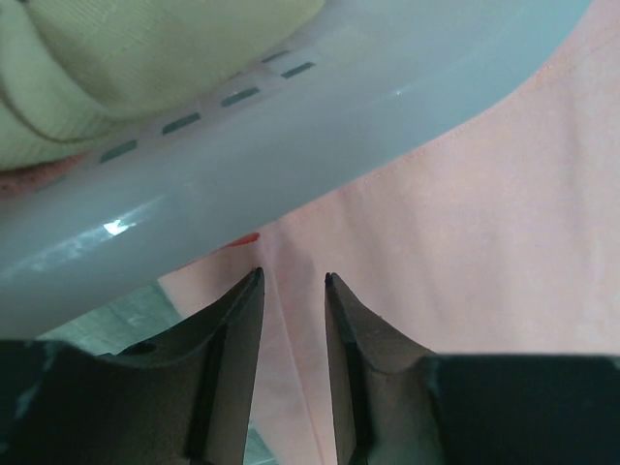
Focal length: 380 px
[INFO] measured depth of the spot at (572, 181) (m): 0.20
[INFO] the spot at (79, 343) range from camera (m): 0.16
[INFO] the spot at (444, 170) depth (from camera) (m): 0.18
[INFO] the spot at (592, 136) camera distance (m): 0.20
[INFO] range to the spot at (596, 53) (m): 0.18
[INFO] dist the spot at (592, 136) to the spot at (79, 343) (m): 0.27
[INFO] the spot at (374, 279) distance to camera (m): 0.19
